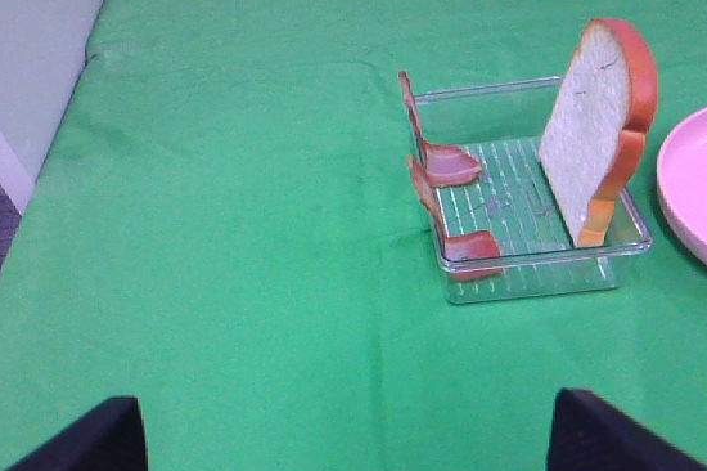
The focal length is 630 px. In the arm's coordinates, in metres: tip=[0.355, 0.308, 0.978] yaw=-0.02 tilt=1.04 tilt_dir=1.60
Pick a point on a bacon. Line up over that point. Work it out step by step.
Bacon: at (444, 164)
Where the gripper would land: below the image
Error right in the image ≈ 0.067 m
Error up in the image ≈ 0.348 m
Image right, in the arm's axes = (cos(yaw), sin(yaw)) = (cos(-0.02), sin(-0.02)) = (1.000, -0.020)
Image up, in the arm's axes = (-sin(yaw), cos(yaw)) = (0.020, 1.000)
Move = error right · image right + error up · image up = 0.067 · (1.000, -0.020) + 0.348 · (0.020, 1.000) = (0.074, 0.347) m
Target = tip + move = (0.355, 0.308) + (0.074, 0.347) = (0.429, 0.655) m
Distance to move = √(0.074² + 0.347²) = 0.355 m
Lined up to begin with (within 0.02 m)? 0.355 ≥ 0.02, so no
